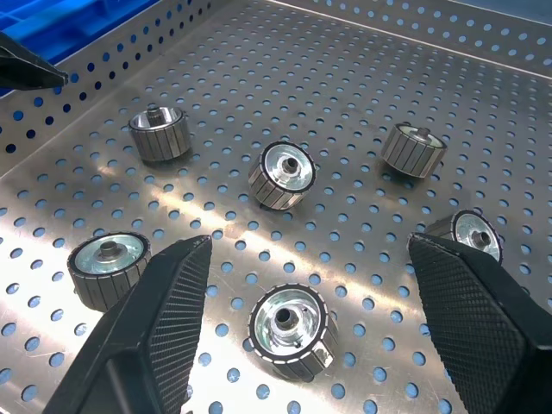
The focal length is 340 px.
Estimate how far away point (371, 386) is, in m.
0.17
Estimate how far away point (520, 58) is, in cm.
35.9
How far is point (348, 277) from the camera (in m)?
0.20
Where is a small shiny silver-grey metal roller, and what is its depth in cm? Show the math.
Pixel: (410, 150)
Opposite edges: (388, 137), (438, 162)
Size in the image = √((438 − 388)² + (162 − 137)²) = 56 px
Real size ≈ 3.9 cm
Depth = focal length × real size / size in the image = 340 × 3.9 / 56 = 23.7 cm
